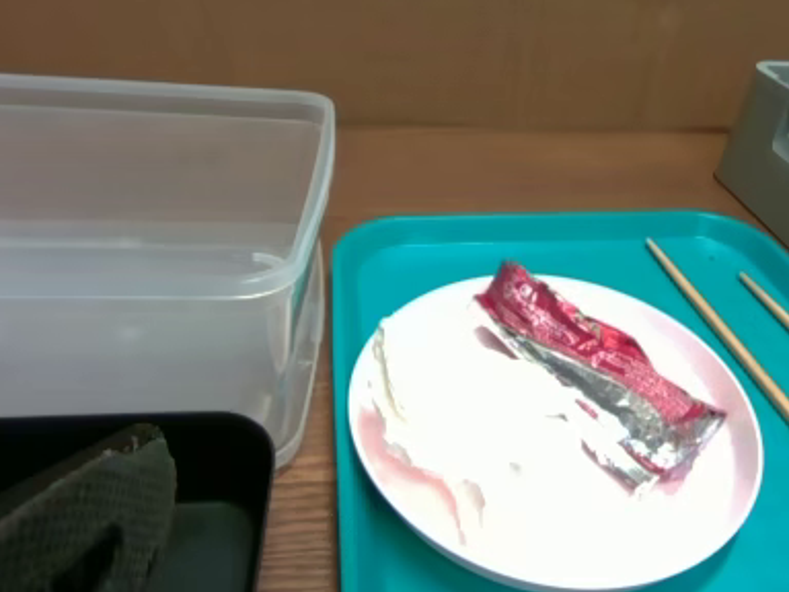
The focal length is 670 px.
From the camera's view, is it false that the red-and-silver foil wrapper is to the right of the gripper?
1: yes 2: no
2
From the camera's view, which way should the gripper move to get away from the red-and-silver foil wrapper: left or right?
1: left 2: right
1
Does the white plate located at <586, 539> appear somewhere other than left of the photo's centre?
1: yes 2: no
1
